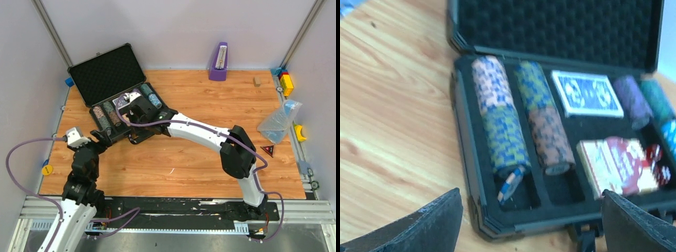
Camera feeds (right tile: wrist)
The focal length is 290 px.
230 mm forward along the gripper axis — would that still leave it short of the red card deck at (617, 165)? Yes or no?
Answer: No
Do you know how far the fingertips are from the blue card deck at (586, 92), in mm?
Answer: It's 261 mm.
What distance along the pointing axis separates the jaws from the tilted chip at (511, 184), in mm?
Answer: I'd say 71 mm.
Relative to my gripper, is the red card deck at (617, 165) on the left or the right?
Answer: Going by the photo, right.
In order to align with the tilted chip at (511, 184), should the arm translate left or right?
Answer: It's left for the tilted chip at (511, 184).
